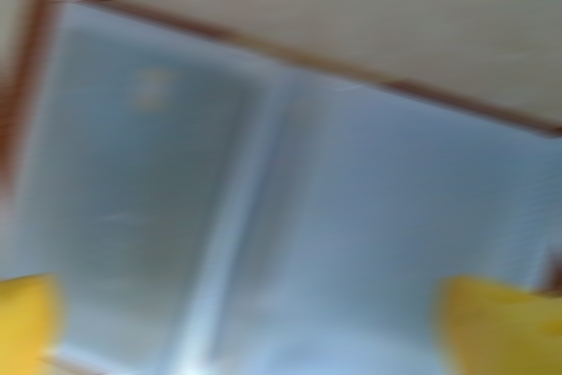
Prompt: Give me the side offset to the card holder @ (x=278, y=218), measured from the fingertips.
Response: Right: 0.8 centimetres.

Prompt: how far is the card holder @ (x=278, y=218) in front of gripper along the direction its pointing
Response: 1.8 centimetres.

